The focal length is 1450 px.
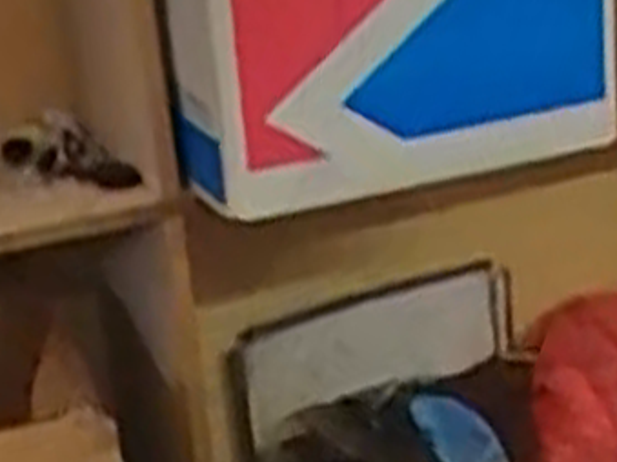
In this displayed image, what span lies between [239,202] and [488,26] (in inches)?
10.83

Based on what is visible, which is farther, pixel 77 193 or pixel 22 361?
pixel 22 361

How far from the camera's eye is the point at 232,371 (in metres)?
1.641

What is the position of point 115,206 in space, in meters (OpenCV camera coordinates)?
(-0.170, -0.022, 1.303)

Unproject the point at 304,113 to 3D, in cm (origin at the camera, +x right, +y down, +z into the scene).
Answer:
(-0.3, -9.5, 117.7)

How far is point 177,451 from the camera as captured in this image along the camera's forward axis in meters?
1.442

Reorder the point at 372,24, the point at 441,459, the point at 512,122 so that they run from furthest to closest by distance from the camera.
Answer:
the point at 441,459 → the point at 512,122 → the point at 372,24

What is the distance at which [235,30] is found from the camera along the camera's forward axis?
1123 millimetres

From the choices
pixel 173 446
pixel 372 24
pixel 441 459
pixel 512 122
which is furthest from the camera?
pixel 441 459

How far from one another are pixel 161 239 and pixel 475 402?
1.991 ft

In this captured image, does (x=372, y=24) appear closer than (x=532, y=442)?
Yes

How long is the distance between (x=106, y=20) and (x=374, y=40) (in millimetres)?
267

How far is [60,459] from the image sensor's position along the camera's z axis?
121.3 cm

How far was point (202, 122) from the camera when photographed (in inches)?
47.68

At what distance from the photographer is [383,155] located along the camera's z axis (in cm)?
120.3

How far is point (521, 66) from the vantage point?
1.268m

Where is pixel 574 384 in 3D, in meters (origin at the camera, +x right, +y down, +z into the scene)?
(0.309, 0.179, 1.678)

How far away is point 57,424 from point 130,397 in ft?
0.896

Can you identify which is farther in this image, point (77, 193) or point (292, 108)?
point (77, 193)

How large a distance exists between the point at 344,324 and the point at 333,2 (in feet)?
2.416

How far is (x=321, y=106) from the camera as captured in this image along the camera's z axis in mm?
1178

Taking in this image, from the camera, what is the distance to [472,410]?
1.715 meters

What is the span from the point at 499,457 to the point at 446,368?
15.4 cm
